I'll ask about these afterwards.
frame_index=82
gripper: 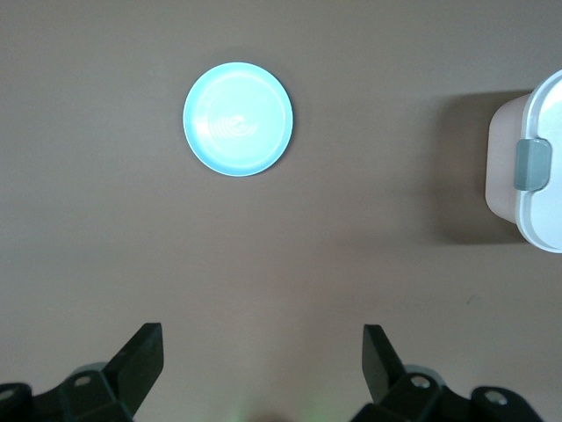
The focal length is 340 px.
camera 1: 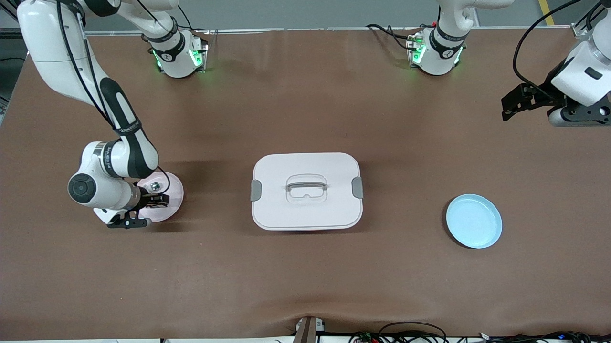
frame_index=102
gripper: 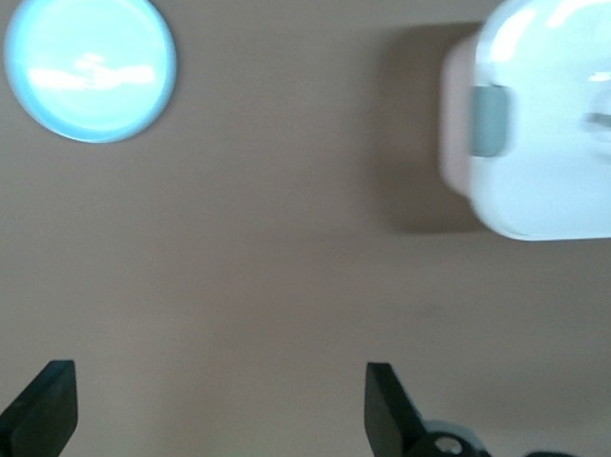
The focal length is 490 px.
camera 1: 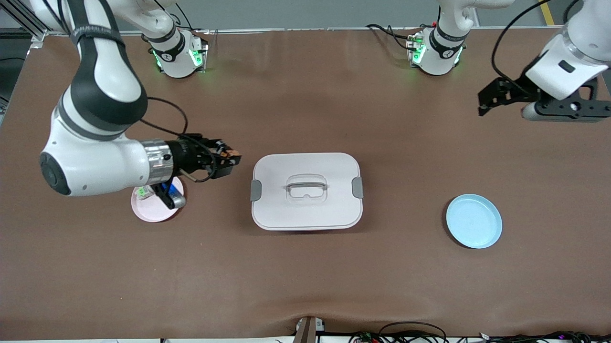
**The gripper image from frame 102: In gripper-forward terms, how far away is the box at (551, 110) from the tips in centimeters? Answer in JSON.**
{"answer_cm": 30.2}

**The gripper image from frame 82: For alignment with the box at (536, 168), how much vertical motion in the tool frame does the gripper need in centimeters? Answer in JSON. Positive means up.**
{"up_cm": 9.7}

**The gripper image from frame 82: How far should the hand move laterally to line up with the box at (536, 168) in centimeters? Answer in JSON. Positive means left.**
{"left_cm": -32.7}

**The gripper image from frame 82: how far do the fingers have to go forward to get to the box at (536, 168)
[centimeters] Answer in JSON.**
{"answer_cm": 27.0}

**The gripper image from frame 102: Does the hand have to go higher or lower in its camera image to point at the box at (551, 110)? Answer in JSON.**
{"answer": "up"}

